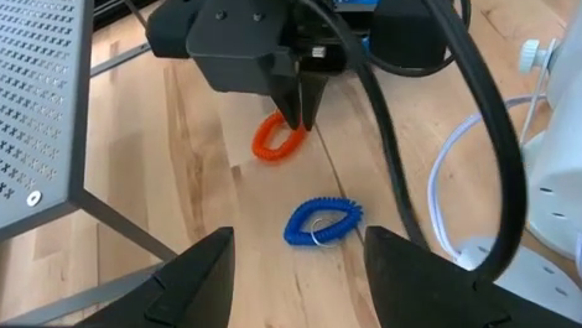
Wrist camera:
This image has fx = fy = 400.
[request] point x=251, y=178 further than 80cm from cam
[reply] no
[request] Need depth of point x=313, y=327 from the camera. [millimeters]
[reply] 275mm
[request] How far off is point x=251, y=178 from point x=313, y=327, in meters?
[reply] 0.136m
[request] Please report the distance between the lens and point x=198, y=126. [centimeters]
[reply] 40.5cm
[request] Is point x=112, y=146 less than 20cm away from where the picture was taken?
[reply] no
